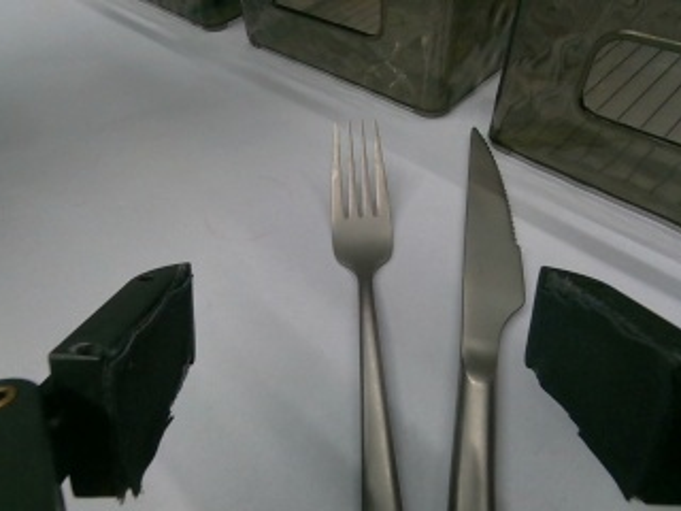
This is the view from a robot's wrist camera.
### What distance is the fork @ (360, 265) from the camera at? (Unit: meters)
Around 0.18m.

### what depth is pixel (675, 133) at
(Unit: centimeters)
Approximately 21cm.

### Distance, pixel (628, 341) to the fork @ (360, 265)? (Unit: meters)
Somewhere around 0.11m.

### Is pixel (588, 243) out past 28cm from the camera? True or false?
False.

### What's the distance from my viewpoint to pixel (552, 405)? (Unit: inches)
I'd estimate 5in.

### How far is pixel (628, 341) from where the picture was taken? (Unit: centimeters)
That's 7cm.

